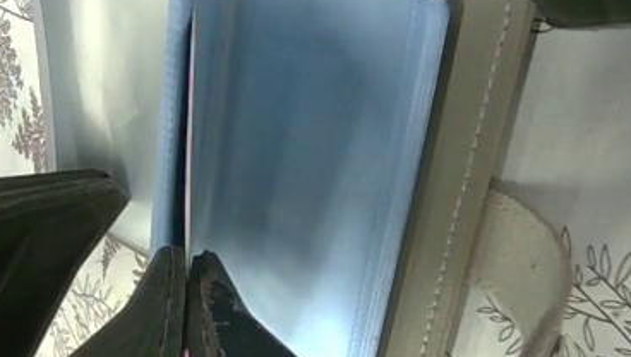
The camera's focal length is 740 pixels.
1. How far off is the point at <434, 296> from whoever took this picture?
About 171 mm
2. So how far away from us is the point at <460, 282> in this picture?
About 166 mm
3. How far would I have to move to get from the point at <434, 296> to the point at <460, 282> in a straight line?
About 7 mm
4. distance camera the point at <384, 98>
About 169 mm
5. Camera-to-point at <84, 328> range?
About 284 mm
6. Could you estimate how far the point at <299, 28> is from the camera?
About 181 mm
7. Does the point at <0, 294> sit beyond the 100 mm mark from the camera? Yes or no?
Yes
